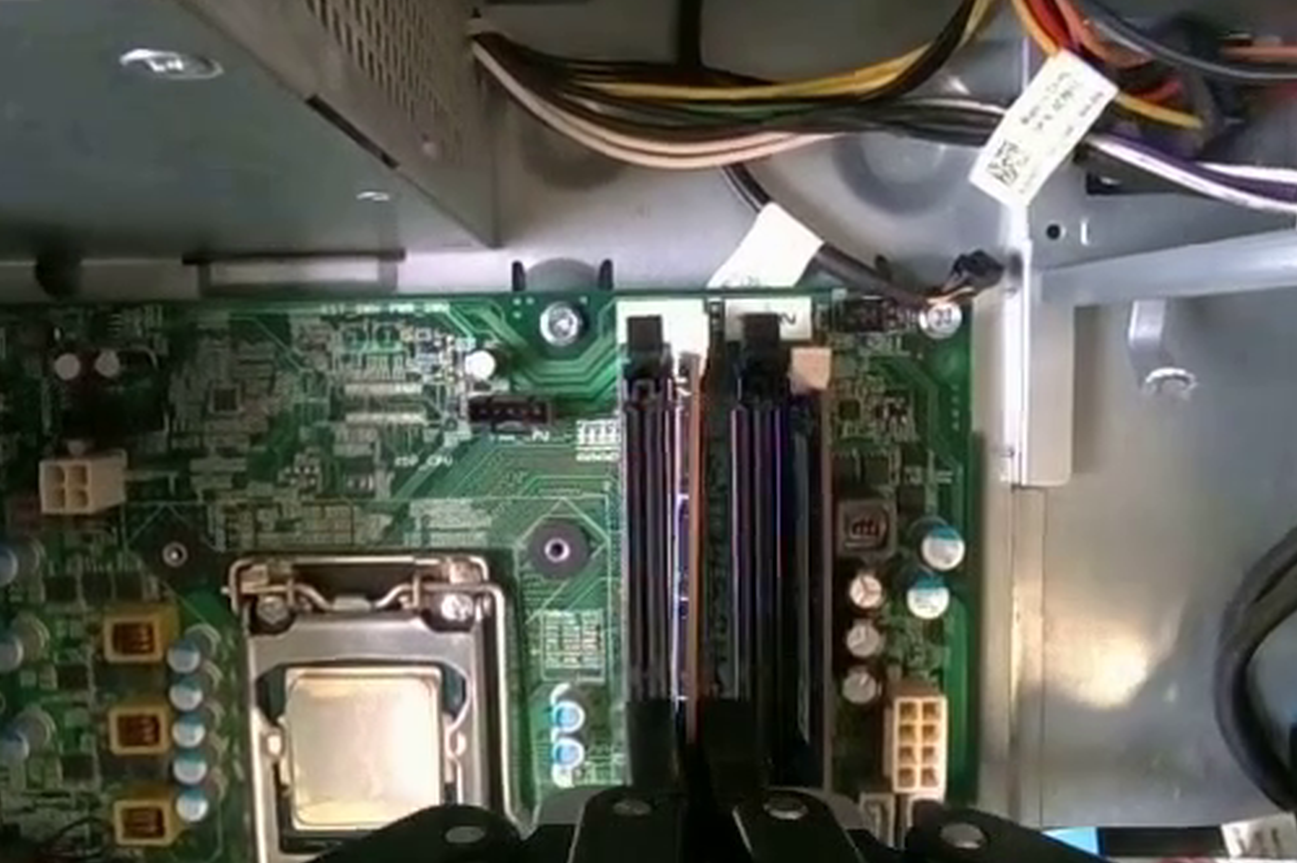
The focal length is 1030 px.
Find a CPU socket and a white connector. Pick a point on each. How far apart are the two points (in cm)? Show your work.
CPU socket: at (378, 656), depth ≈ 19.8 cm
White connector: at (76, 487), depth ≈ 18.9 cm
Difference in the image plane ≈ 6.3 cm
Depth difference = 19.8 - 18.9 = 0.9 cm
Distance = √(difference in the image plane² + depth difference²) = √(6.3² + 0.9²) = 6.4 cm
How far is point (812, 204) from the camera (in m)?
0.20
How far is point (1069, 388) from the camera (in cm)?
20.3
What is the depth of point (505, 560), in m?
0.20
